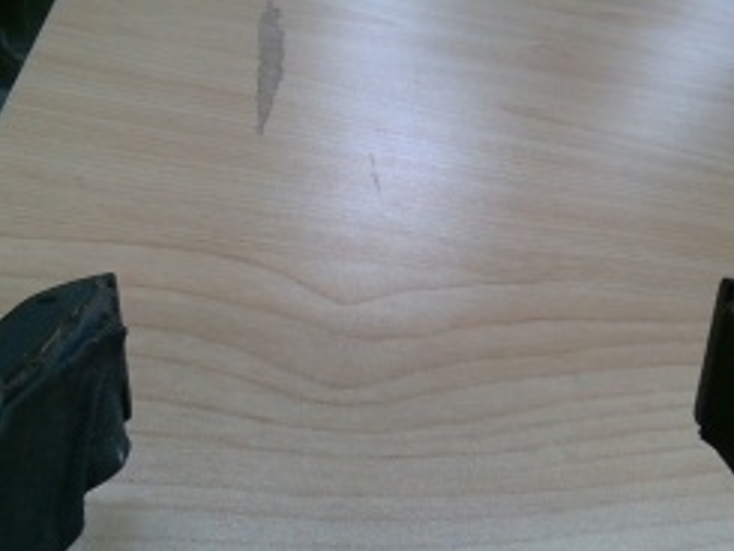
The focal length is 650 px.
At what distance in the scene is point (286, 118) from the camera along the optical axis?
0.682 feet

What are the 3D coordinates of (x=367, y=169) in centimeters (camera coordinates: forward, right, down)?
(19.9, 0.0, -3.2)

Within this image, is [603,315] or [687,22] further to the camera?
[687,22]

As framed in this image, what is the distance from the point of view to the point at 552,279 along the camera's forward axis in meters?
0.185

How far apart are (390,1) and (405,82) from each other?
71 millimetres

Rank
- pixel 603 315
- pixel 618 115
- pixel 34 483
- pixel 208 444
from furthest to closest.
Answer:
pixel 618 115 > pixel 603 315 > pixel 208 444 > pixel 34 483

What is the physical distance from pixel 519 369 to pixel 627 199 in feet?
0.323

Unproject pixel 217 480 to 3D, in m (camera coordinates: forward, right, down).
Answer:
(0.119, -0.028, 0.038)

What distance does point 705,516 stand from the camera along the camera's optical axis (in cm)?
14.2

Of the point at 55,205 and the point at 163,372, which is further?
the point at 55,205

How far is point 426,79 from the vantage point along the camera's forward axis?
9.85 inches

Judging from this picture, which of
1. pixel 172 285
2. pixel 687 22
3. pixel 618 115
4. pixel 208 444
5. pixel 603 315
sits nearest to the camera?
pixel 208 444

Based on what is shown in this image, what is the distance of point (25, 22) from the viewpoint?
1.140 meters

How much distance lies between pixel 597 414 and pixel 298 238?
8.6cm

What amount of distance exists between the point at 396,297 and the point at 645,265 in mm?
87

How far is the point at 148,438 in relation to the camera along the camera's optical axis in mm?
122

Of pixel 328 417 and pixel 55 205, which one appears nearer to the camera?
pixel 328 417

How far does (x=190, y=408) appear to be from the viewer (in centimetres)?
12.8

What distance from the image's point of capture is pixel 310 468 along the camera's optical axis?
126 mm

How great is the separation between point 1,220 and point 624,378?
0.157 m

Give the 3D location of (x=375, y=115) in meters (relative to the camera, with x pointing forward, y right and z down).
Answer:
(0.222, 0.003, -0.054)

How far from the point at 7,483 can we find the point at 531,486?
0.341 feet

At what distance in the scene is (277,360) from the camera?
14.2cm
